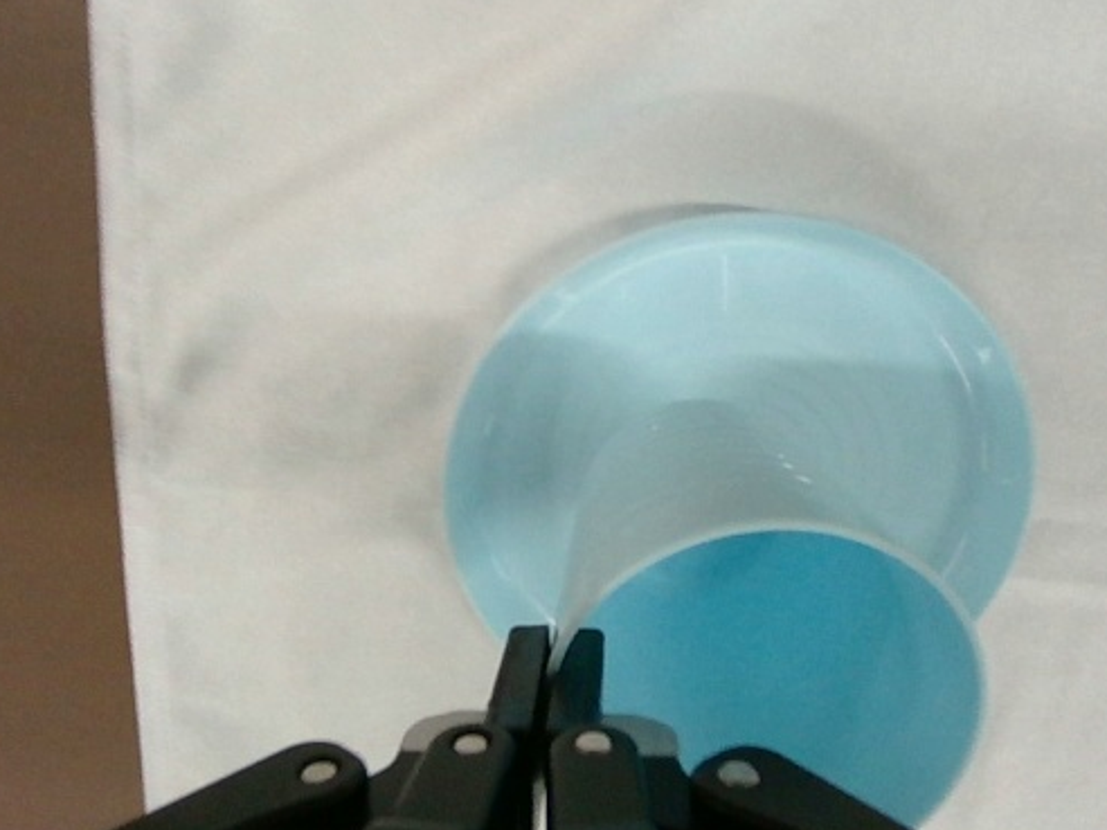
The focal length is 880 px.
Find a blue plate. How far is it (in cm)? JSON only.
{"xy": [556, 399], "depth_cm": 27.9}
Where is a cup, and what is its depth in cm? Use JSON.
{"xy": [802, 669], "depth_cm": 22.9}
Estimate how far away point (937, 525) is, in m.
0.295
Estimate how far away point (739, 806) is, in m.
0.104
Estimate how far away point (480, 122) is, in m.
0.254
